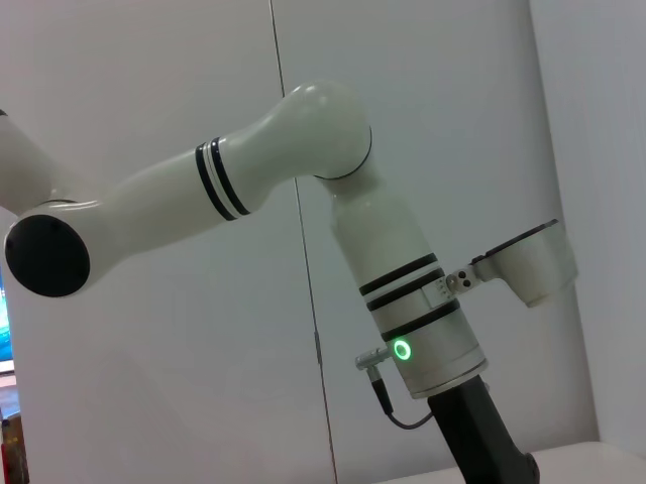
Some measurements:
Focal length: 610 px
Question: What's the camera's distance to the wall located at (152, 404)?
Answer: 783 millimeters

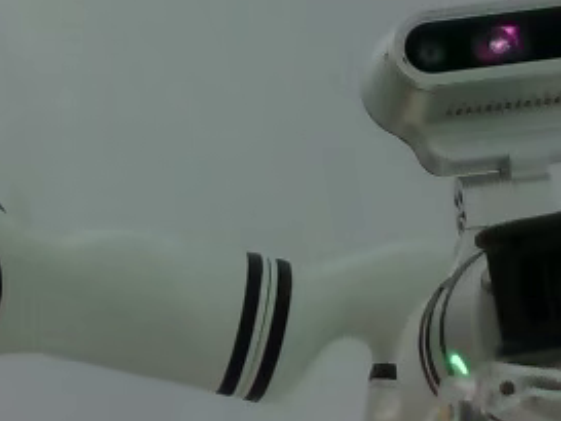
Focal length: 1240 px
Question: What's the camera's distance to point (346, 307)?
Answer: 493 millimeters

